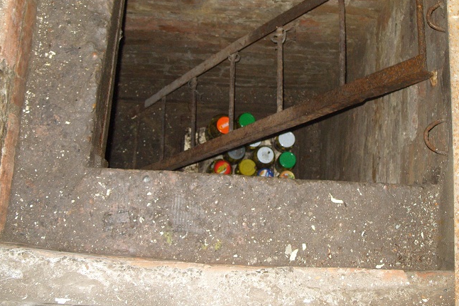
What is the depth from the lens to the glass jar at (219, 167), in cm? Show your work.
Opposite edges: (208, 168), (232, 170)
Real span parallel to the image plane ≈ 12.7 cm
Span in pixels = √((232 - 208)² + (170 - 168)²) = 24 px
Focal length ≈ 620 px
Distance from the camera = focal length · real span / span in pixels = 620 · 12.7 / 24 = 328.1 cm
